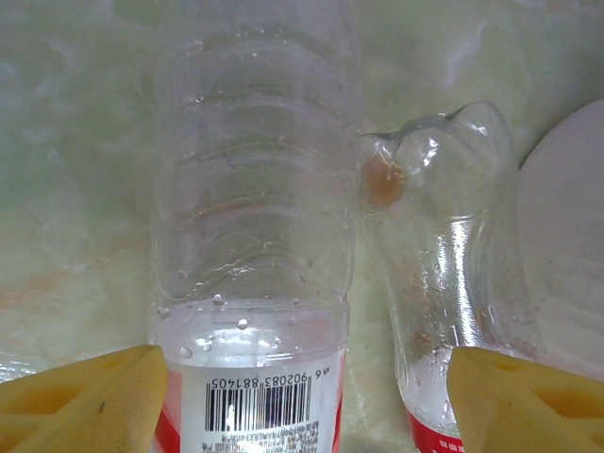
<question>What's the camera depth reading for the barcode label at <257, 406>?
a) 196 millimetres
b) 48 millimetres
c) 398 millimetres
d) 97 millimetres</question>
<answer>d) 97 millimetres</answer>
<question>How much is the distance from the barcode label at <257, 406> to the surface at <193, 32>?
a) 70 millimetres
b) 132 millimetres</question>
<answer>b) 132 millimetres</answer>
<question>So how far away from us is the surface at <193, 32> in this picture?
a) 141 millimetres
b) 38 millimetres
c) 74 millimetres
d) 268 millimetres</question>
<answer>a) 141 millimetres</answer>
